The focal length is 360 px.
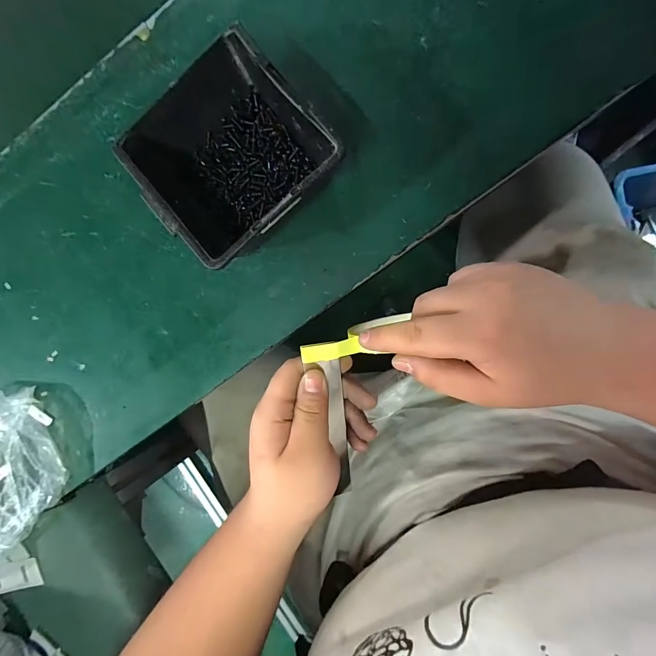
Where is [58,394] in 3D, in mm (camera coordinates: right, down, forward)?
(-245, 61, 329)

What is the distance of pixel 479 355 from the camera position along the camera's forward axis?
18.9cm

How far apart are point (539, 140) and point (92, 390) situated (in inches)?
16.51

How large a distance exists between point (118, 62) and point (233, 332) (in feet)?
0.817

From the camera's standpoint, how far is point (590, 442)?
0.274 m

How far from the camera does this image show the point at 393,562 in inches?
9.63

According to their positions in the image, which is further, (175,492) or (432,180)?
(175,492)

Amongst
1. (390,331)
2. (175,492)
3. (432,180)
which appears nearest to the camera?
(390,331)

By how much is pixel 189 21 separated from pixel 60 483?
0.410 meters

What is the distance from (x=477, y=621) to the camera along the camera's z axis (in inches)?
6.64

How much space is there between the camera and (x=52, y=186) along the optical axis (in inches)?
12.49

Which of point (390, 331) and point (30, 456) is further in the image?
point (30, 456)

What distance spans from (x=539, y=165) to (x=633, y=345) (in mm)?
323

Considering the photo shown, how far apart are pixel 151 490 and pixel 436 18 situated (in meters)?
1.217

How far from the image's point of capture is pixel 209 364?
0.305m

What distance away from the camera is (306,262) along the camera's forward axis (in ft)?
0.954

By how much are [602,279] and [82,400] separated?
507mm

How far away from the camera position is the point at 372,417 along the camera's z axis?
14.39 inches

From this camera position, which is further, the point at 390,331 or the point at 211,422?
the point at 211,422

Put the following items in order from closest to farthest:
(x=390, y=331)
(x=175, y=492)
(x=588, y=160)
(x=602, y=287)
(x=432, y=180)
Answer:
(x=390, y=331) → (x=432, y=180) → (x=602, y=287) → (x=588, y=160) → (x=175, y=492)

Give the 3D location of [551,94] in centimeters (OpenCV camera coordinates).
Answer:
(16.5, -17.2, 26.6)

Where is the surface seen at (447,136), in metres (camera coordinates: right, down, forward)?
(0.091, -0.146, 0.275)

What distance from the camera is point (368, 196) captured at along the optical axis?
0.926ft
